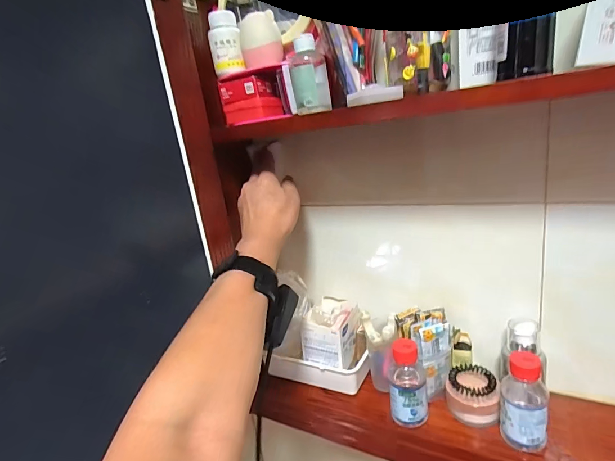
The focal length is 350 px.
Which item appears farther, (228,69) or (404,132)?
(404,132)

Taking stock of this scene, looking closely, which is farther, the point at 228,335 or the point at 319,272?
the point at 319,272

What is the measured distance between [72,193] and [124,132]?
5.86 inches

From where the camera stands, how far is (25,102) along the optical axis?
0.435 meters

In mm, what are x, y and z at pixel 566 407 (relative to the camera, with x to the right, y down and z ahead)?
(305, 208, 389)

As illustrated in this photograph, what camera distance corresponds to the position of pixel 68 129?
0.511m

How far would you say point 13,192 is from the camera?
1.357 ft

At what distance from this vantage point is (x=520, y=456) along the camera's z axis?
365 millimetres

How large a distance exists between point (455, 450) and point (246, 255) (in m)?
0.338

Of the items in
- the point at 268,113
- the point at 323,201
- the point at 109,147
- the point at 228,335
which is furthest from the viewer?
the point at 109,147

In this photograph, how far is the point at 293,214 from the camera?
1.451ft

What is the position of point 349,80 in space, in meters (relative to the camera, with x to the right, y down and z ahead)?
(0.047, -0.163, 0.376)

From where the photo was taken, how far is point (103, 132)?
0.579 m

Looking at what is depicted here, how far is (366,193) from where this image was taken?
1.710 feet

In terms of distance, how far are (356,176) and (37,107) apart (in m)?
0.415

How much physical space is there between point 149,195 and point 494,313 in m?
0.623

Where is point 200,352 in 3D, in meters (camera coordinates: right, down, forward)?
(-0.078, 0.091, 0.266)

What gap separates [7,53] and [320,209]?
1.328 ft

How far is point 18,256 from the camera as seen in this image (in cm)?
42.2

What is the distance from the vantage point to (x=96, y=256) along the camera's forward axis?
0.567 m

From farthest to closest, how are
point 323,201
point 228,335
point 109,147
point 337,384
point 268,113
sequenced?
point 109,147
point 323,201
point 337,384
point 268,113
point 228,335

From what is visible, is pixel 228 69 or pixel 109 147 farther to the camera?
pixel 109 147

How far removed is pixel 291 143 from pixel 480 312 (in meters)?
0.351
